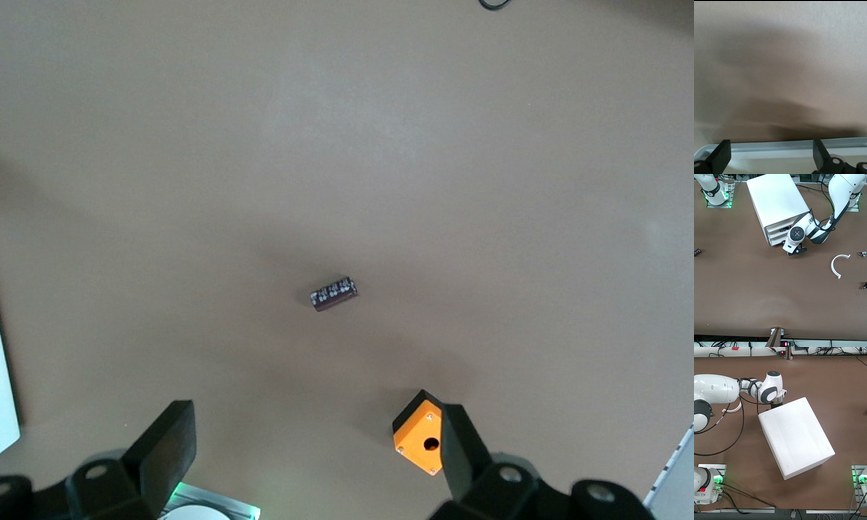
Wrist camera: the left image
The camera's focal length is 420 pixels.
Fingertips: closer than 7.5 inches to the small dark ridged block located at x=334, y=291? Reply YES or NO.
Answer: NO
